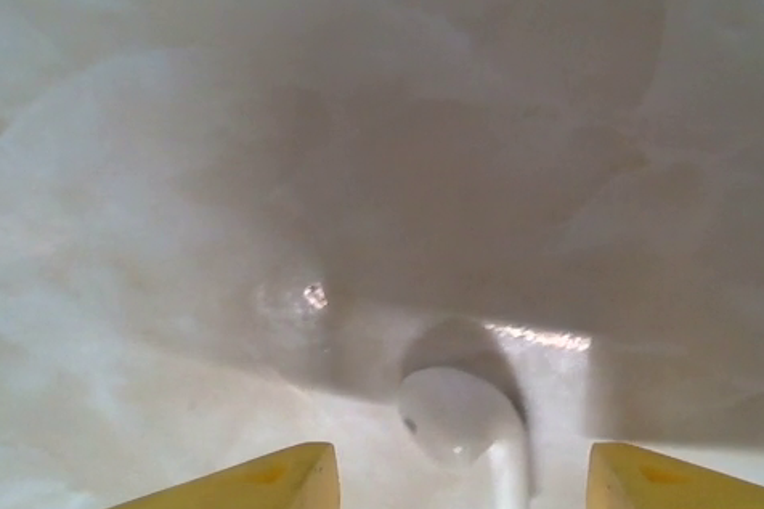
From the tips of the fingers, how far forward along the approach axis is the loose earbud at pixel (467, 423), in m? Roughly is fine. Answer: It's 0.01 m.
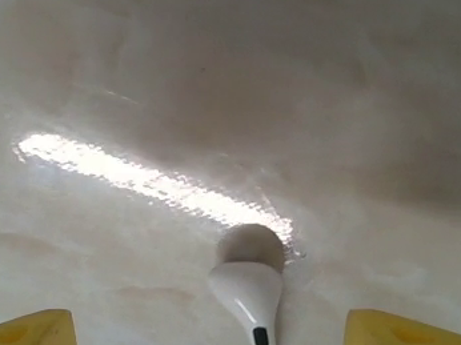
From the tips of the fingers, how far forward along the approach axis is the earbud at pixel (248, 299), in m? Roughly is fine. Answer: It's 0.02 m.
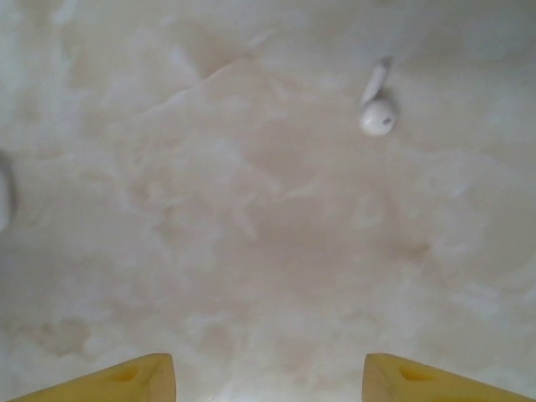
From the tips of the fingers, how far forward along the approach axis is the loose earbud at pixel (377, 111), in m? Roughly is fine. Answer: It's 0.13 m.
